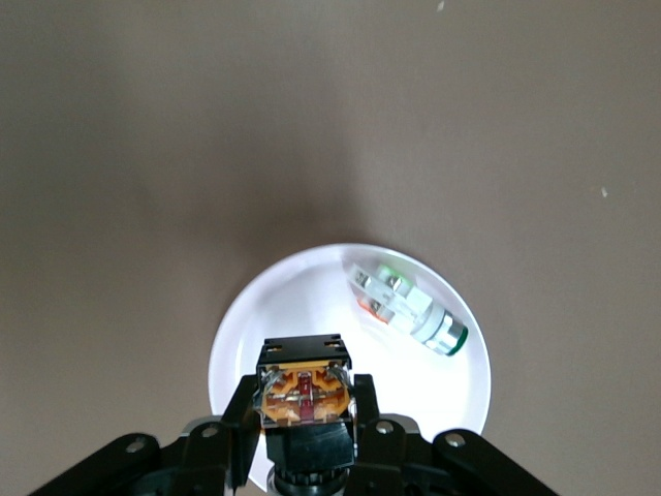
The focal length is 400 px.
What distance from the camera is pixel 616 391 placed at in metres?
0.278

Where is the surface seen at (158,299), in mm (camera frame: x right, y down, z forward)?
(-122, 35, 279)

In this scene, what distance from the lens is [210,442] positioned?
110 millimetres

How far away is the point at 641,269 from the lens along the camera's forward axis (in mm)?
273

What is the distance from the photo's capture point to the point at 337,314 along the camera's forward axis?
0.275 metres

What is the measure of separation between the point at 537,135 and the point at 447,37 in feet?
0.296

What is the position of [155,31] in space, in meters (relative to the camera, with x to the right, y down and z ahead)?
(-0.121, -0.149, 0.270)

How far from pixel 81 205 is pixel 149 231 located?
0.051 metres

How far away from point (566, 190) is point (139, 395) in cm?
33.1

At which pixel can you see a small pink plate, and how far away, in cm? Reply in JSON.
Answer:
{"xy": [271, 315], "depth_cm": 27.4}

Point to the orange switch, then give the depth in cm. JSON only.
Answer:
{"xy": [306, 389], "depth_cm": 14.3}

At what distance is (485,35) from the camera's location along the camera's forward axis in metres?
0.267

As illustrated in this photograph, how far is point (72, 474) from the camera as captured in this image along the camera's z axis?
9.7cm

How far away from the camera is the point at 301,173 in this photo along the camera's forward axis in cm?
27.3

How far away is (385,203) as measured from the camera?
274mm

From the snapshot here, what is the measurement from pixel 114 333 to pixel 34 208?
0.103 metres
